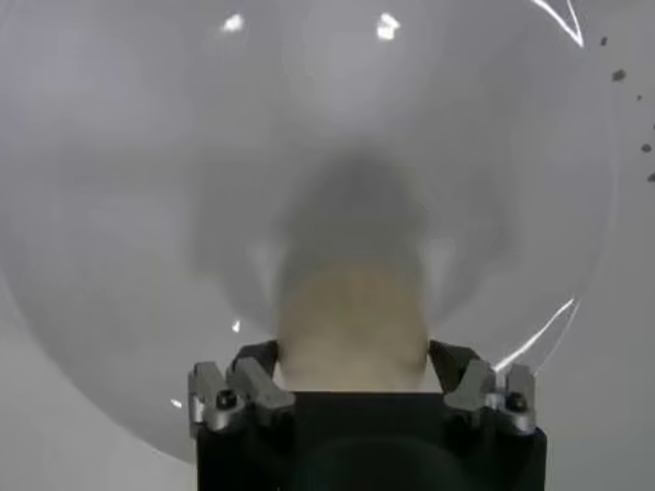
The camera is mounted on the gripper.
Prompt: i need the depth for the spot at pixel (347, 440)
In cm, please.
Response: Looks like 14 centimetres.

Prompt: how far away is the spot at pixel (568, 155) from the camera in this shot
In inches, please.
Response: Depth: 10 inches.

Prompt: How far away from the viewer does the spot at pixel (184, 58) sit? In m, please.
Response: Close to 0.23 metres.

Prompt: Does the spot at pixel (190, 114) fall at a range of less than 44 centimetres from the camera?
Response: yes

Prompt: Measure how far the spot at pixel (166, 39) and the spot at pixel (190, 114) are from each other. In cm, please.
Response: Around 4 centimetres, point to point.

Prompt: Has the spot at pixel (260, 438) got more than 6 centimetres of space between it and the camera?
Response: yes

